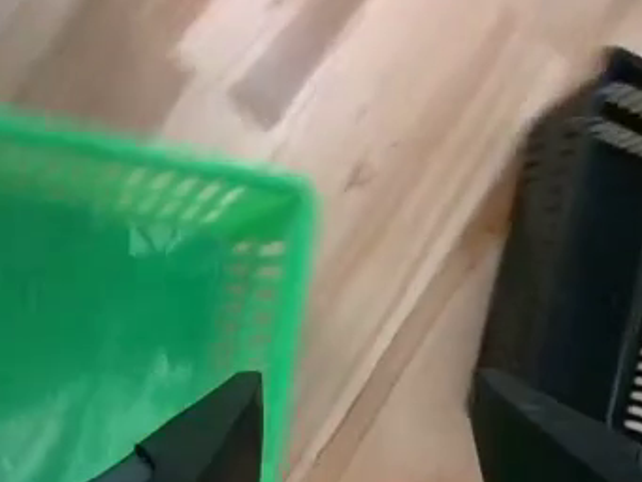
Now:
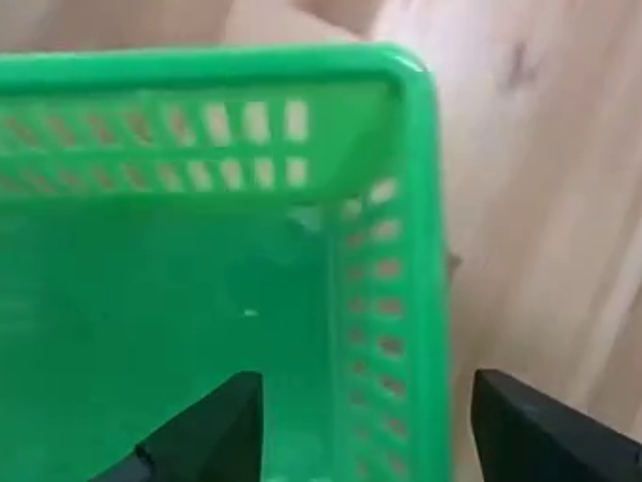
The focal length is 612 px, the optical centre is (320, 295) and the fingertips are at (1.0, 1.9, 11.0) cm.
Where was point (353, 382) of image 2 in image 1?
[220, 360]
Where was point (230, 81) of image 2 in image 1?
[208, 174]
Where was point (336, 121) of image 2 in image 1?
[253, 202]
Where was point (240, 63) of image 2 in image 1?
[218, 167]
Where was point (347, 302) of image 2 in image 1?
[225, 306]
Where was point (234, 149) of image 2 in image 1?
[182, 199]
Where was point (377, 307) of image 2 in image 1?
[251, 317]
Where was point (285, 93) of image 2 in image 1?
[233, 185]
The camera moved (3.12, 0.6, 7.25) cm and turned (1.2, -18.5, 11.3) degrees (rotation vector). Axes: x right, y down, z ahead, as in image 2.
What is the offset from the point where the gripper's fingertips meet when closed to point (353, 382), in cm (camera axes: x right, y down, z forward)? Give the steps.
In image 1: (220, 360)
Lens distortion: small
Corrected for the turn = (220, 360) rotated by (-1.2, 18.5, -11.3) degrees = (434, 372)
Parallax in x = 434 - 353 = 81 px
Pixels from centre = 434 - 320 = 114 px
Depth = (focal length * move right - pixels from centre * move ahead) / parallax = (612 * 3.12 - 114 * 7.25) / 81 = (1909.44 - 826.5) / 81 = 1082.94 / 81 = 13.4 cm
Right of the camera = (x - centre x) * depth / focal length = (353 - 320) * 13.4 / 612 = 0.7 cm
Down from the camera = (y - centre y) * depth / focal length = (382 - 295) * 13.4 / 612 = 1.9 cm
Offset = (right, down, depth) - fingertips = (0.7, 1.9, 13.4) - (1.0, 1.9, 11.0) = (-0.3, 0.0, 2.4) cm
Between the fingers? no
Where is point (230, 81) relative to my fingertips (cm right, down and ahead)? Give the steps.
In image 1: (208, 174)
Lens distortion: small
Corrected for the turn = (208, 174) rotated by (-1.2, 18.5, -11.3) degrees = (386, 193)
Parallax in x = 386 - 230 = 156 px
Pixels from centre = 386 - 320 = 66 px
Depth = (focal length * move right - pixels from centre * move ahead) / parallax = (612 * 3.12 - 66 * 7.25) / 156 = (1909.44 - 478.5) / 156 = 1430.94 / 156 = 9.2 cm
Right of the camera = (x - centre x) * depth / focal length = (230 - 320) * 9.2 / 612 = -1.4 cm
Down from the camera = (y - centre y) * depth / focal length = (81 - 295) * 9.2 / 612 = -3.2 cm
Offset = (right, down, depth) - fingertips = (-1.4, -3.2, 9.2) - (1.0, 1.9, 11.0) = (-2.4, -5.1, -1.8) cm
Between the fingers? no
